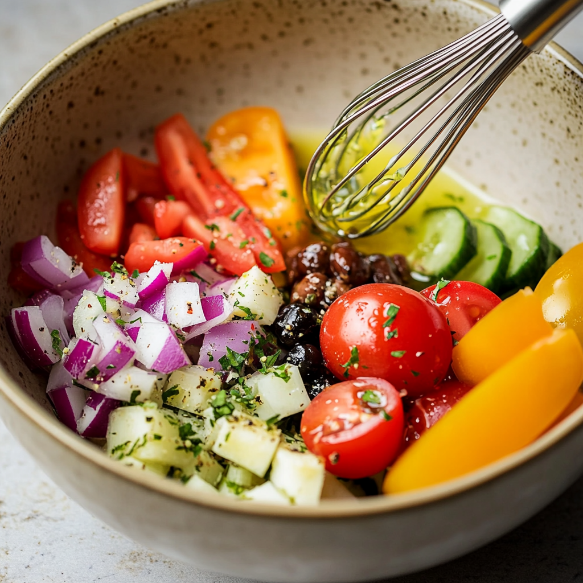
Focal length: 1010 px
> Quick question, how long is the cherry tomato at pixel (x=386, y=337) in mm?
about 30 mm
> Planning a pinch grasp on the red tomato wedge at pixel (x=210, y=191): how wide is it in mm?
about 18 mm
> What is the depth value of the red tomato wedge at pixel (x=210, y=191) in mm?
about 285 mm
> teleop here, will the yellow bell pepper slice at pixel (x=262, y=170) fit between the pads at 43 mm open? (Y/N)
Y
